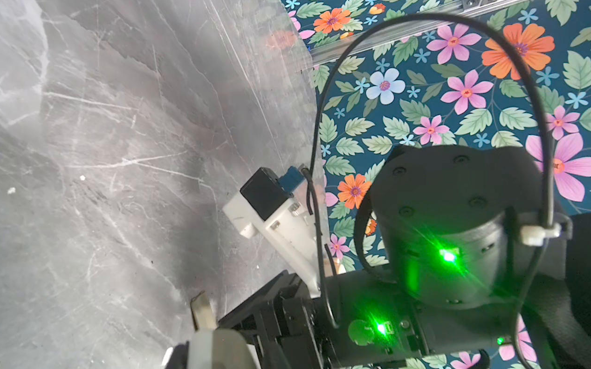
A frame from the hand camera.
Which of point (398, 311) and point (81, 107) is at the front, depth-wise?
Point (81, 107).
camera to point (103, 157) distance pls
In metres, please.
Estimated at 0.179 meters.
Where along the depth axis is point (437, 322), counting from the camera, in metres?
About 0.202 meters from the camera.
